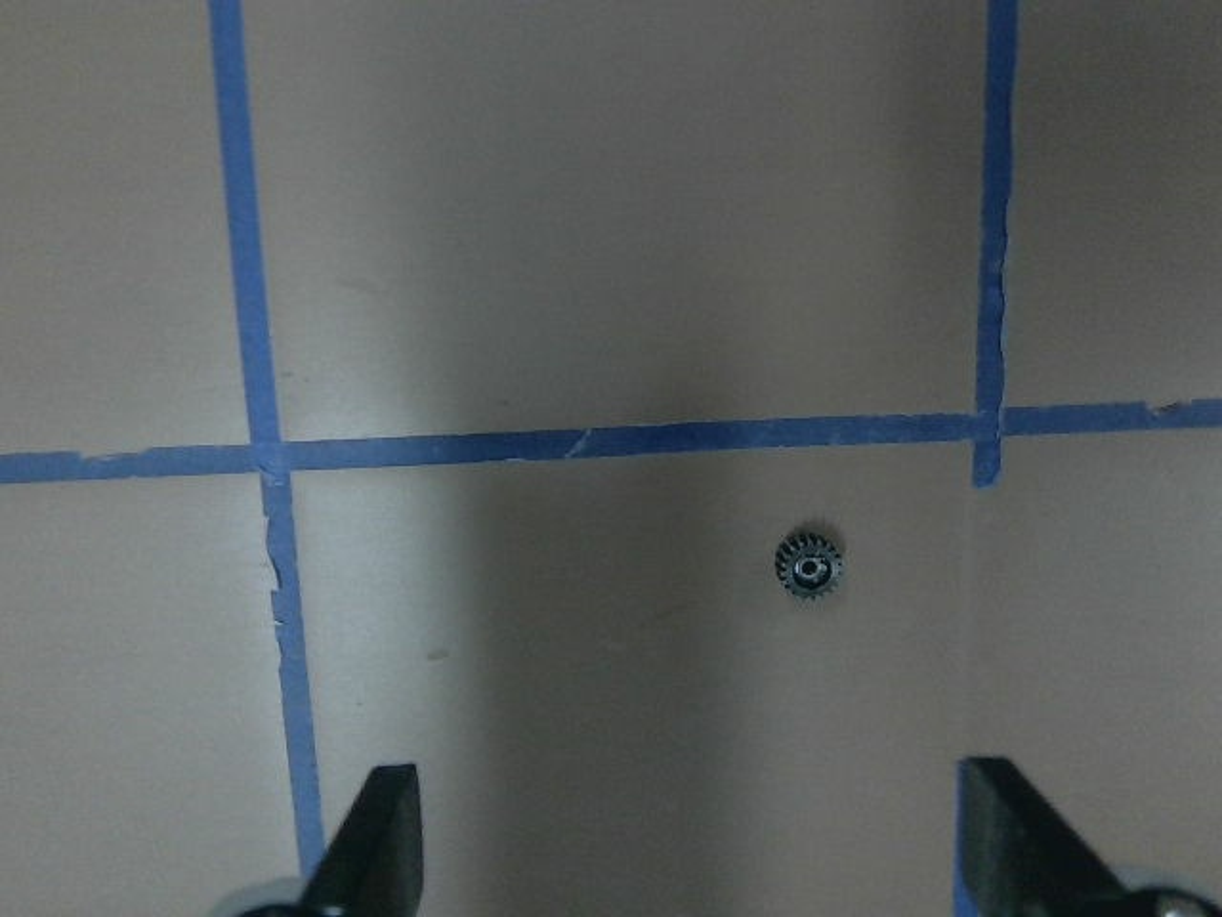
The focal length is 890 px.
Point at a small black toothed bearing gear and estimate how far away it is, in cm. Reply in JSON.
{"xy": [808, 558], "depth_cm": 30.6}
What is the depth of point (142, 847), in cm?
32.3
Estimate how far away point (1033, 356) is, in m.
0.299
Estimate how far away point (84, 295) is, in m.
0.288
